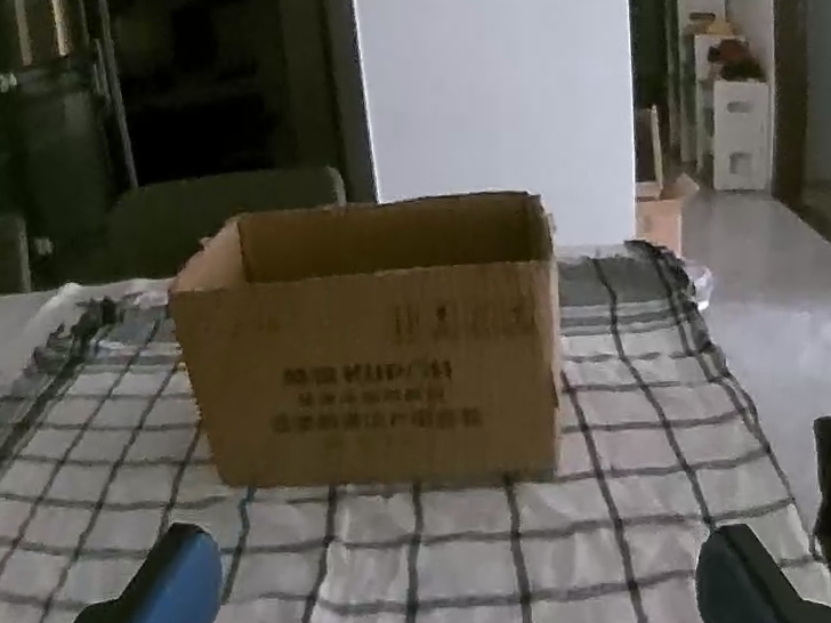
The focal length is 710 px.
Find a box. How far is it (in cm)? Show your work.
Location: (349, 342)
Edges: (184, 359), (558, 330)
Size in pixels = √((558 - 184)² + (359 - 330)²) = 375 px
Physical size ≈ 22.8 cm
Distance = focal length × physical size / size in pixels = 710 × 22.8 / 375 = 43.2 cm
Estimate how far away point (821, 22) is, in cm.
275.2
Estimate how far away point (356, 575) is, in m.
0.382
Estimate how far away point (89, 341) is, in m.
0.701
